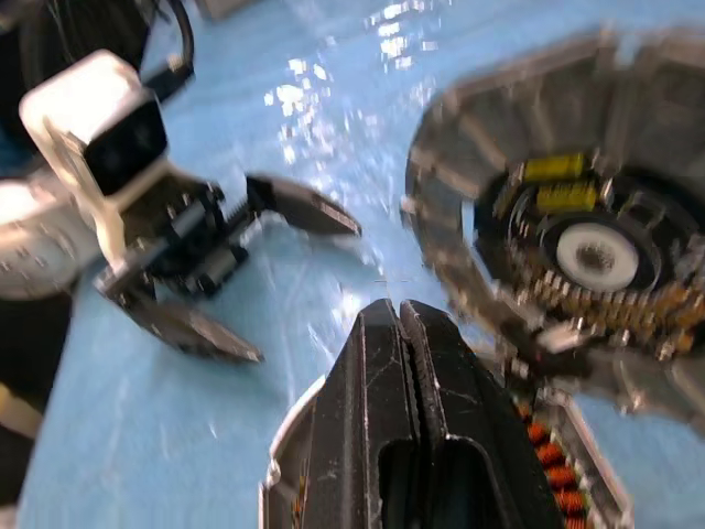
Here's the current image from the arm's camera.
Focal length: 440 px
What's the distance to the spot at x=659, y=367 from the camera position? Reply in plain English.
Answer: It's about 9.9 centimeters away.
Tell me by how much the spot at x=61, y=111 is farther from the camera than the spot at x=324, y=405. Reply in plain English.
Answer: The spot at x=61, y=111 sits 10.0 centimeters further back.
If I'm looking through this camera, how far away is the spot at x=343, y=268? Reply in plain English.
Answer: It's roughly 22.2 centimeters from the lens.
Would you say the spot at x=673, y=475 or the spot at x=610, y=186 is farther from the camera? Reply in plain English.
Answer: The spot at x=673, y=475 is deeper.
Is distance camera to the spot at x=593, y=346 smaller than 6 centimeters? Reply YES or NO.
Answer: NO
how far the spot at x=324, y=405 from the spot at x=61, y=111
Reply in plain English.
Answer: It's about 16.9 centimeters.
